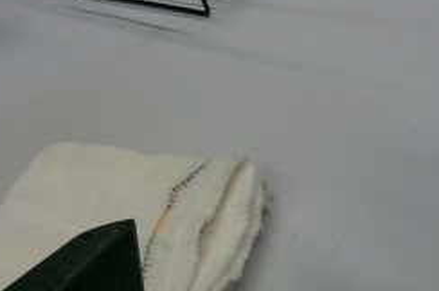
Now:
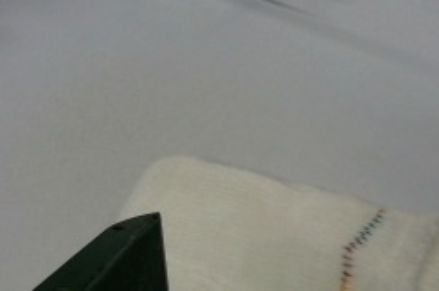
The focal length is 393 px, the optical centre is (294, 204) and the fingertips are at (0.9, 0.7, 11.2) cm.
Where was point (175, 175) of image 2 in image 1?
[57, 156]
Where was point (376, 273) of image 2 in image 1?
[191, 203]
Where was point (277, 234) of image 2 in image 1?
[125, 186]
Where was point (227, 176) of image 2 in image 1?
[96, 152]
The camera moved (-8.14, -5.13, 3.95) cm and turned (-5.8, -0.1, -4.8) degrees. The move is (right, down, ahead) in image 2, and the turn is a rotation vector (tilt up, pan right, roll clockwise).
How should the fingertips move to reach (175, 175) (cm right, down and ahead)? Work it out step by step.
Match in image 1: (57, 156)
Lens distortion: small
Corrected for the turn = (57, 156) rotated by (5.8, 0.1, 4.8) degrees = (60, 95)
Parallax in x = 60 - 175 = -115 px
Pixels from centre = 60 - 294 = -234 px
Depth = (focal length * move right - pixels from centre * move ahead) / parallax = (393 * (-8.14) - (-234) * 3.95) / (-115) = (-3199.02 - (-924.3)) / (-115) = -2274.72 / (-115) = 19.8 cm
Right of the camera = (x - centre x) * depth / focal length = (175 - 294) * 19.8 / 393 = -6.0 cm
Down from the camera = (y - centre y) * depth / focal length = (175 - 204) * 19.8 / 393 = -1.5 cm
From the fingertips = (right, down, depth) - fingertips = (-6.0, -1.5, 19.8) - (0.9, 0.7, 11.2) = (-6.9, -2.2, 8.6) cm
Between the fingers? no
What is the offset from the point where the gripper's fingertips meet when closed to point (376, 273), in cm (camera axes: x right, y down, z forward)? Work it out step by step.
Match in image 1: (191, 203)
Lens distortion: small
Corrected for the turn = (191, 203) rotated by (5.8, 0.1, 4.8) degrees = (193, 154)
Parallax in x = 193 - 376 = -183 px
Pixels from centre = 193 - 294 = -101 px
Depth = (focal length * move right - pixels from centre * move ahead) / parallax = (393 * (-8.14) - (-101) * 3.95) / (-183) = (-3199.02 - (-398.95)) / (-183) = -2800.07 / (-183) = 15.3 cm
Right of the camera = (x - centre x) * depth / focal length = (376 - 294) * 15.3 / 393 = 3.2 cm
Down from the camera = (y - centre y) * depth / focal length = (273 - 204) * 15.3 / 393 = 2.7 cm
From the fingertips = (right, down, depth) - fingertips = (3.2, 2.7, 15.3) - (0.9, 0.7, 11.2) = (2.3, 2.0, 4.1) cm
Between the fingers? no
